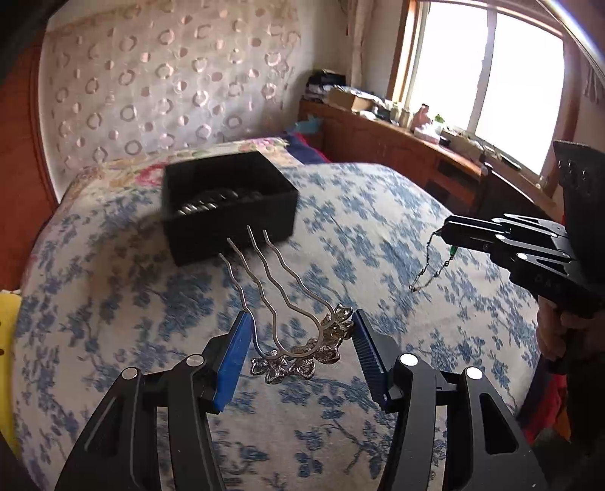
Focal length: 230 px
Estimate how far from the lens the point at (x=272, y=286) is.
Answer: Roughly 8.0 inches from the viewpoint.
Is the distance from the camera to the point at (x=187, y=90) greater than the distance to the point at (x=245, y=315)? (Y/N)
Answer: Y
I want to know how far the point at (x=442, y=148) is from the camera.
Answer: That's 45.3 inches.
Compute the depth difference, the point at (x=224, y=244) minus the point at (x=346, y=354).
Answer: It's 1.8 inches farther away.
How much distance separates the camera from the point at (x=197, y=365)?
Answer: The depth is 2.8 inches.
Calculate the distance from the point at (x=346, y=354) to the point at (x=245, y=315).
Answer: Roughly 3.6 inches.
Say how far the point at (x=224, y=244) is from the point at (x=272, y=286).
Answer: Approximately 2.4 inches.
